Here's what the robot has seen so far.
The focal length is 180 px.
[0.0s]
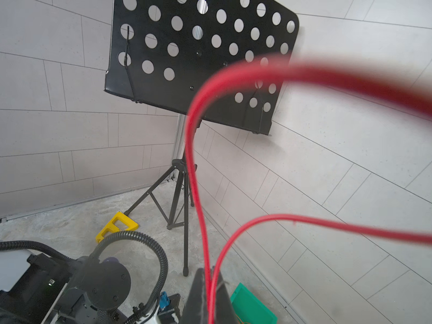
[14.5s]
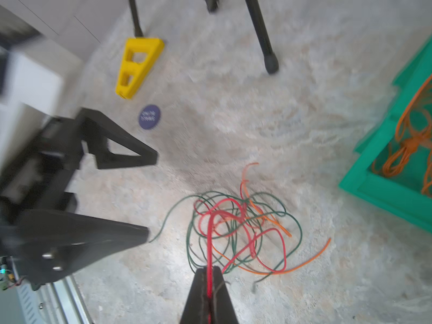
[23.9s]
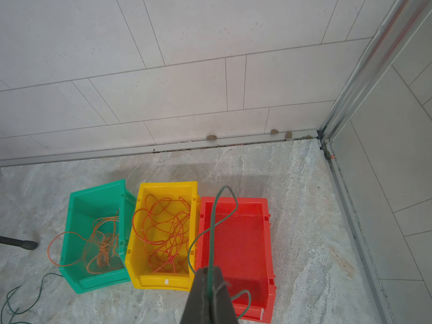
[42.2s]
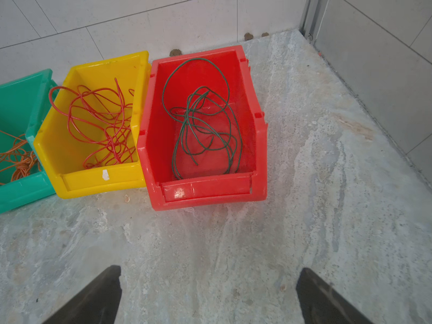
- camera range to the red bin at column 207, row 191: 19.0 centimeters
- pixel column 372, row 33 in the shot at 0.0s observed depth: 39.9 centimeters
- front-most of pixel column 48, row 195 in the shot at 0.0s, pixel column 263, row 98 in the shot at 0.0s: pixel column 263, row 98 in the shot at 0.0s
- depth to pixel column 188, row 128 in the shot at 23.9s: 48.0 centimeters
